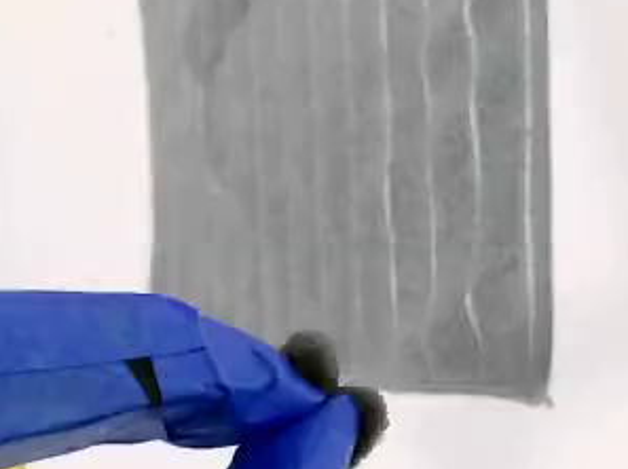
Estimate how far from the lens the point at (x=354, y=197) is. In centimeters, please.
33.2cm
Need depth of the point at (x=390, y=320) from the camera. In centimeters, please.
32.0cm
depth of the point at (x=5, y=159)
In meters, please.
0.593m
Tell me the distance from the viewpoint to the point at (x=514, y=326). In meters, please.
0.279m
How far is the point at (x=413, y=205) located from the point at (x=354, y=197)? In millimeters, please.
29mm
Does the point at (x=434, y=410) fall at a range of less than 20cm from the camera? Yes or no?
No
